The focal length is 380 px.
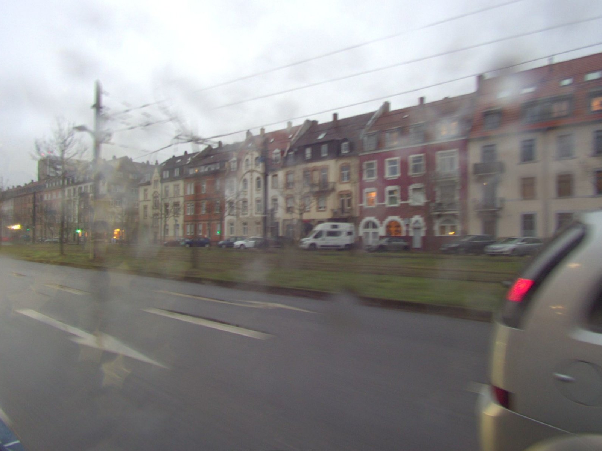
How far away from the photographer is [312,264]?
1919 cm

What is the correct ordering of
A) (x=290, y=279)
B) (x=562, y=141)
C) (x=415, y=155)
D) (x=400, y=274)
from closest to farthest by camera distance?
(x=290, y=279) < (x=400, y=274) < (x=562, y=141) < (x=415, y=155)

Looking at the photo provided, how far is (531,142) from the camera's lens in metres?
35.0

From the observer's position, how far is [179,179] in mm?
66761

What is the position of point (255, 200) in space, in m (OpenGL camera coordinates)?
(-6.82, 3.55, -55.54)

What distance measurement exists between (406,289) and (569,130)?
110 feet

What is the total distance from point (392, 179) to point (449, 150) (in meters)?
6.52

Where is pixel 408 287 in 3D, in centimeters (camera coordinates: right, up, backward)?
(250, -141, -895)

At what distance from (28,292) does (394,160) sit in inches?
1511

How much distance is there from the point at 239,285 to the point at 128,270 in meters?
6.70

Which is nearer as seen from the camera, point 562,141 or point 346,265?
point 346,265

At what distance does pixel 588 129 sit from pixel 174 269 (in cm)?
3506

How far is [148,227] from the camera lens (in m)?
73.7

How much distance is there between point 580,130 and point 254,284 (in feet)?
115

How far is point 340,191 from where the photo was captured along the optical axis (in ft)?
153

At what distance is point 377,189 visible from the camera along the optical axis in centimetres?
4375

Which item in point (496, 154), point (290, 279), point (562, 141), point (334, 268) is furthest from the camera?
point (496, 154)

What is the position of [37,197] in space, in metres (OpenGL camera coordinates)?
(-39.09, 4.02, -53.53)

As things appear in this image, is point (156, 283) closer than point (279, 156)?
Yes

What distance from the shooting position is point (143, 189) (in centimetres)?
7531

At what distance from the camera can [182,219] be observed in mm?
66633

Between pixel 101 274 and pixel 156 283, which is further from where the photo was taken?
pixel 101 274

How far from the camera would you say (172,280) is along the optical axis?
1161cm
